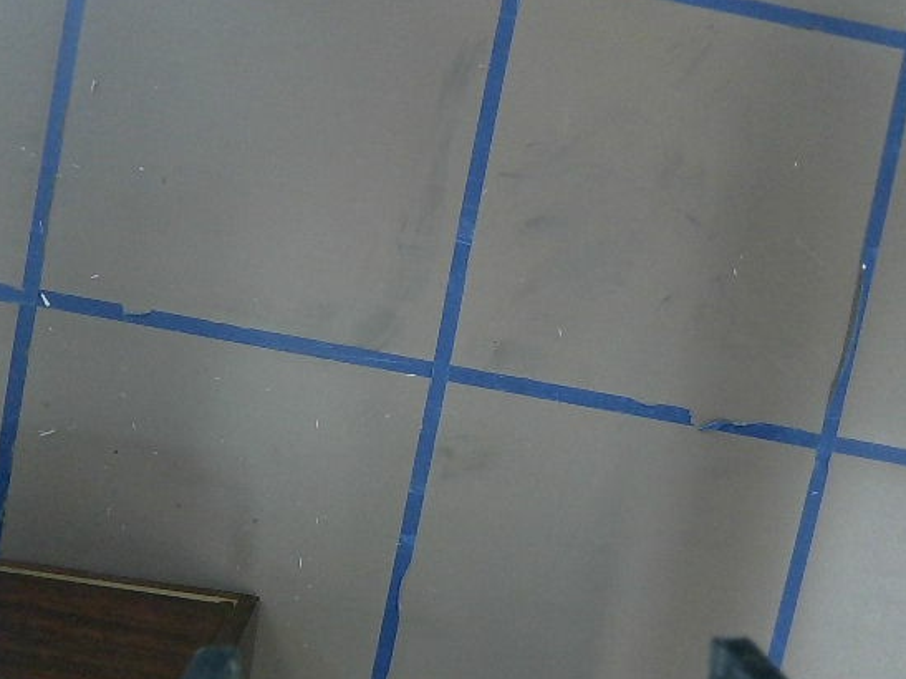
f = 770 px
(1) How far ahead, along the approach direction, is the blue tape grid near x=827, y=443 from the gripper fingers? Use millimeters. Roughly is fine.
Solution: 306
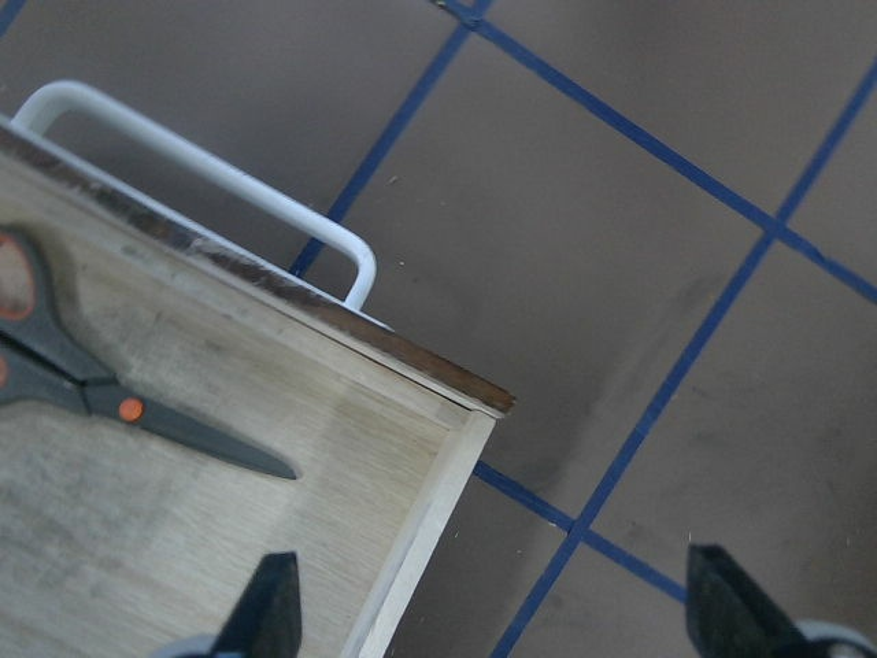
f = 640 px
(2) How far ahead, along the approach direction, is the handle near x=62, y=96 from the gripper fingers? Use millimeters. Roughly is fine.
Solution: 121
